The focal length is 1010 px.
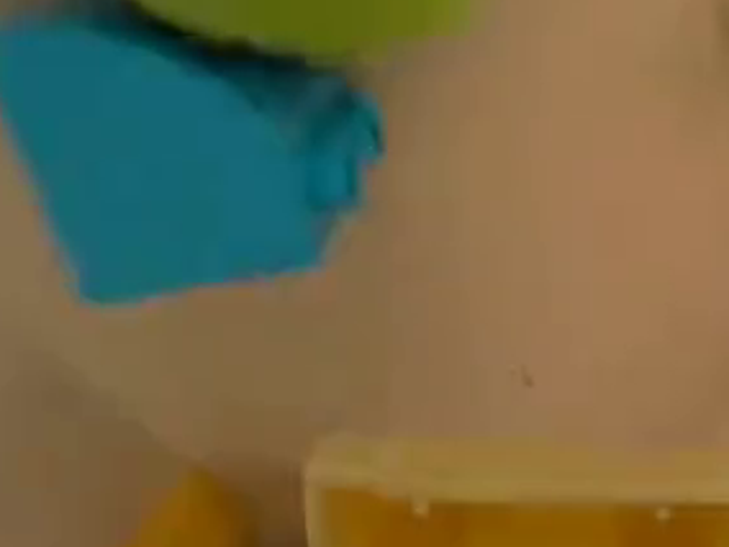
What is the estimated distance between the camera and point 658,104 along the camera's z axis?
0.403ft

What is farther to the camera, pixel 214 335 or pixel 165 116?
pixel 214 335

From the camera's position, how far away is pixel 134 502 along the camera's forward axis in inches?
6.53

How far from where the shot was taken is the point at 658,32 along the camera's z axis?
0.390 feet

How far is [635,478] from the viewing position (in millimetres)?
66

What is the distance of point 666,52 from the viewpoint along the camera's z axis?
12.0 cm

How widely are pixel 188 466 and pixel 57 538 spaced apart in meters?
0.03

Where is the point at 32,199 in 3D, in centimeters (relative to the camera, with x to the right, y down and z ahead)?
(-4.3, -1.0, 14.3)

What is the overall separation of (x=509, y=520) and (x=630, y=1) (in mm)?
73

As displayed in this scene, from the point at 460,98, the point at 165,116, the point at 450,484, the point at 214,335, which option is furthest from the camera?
the point at 214,335

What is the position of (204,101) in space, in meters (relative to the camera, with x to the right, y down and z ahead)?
(-0.015, -0.016, 0.099)

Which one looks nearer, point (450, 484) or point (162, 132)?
point (450, 484)

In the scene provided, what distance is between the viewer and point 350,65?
0.13 meters

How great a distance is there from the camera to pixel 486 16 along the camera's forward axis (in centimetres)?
12.2

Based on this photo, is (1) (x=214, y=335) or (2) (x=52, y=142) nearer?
(2) (x=52, y=142)

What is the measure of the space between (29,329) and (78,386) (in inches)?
0.43

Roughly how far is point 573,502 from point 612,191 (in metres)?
0.07

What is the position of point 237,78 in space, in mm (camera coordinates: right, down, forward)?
(-12, -19, 101)

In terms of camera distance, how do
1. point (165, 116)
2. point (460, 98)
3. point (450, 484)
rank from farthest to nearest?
point (460, 98) > point (165, 116) > point (450, 484)

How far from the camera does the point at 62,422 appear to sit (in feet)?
0.53

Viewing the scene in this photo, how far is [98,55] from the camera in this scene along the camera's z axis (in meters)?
0.10

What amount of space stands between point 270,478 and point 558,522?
0.10 meters
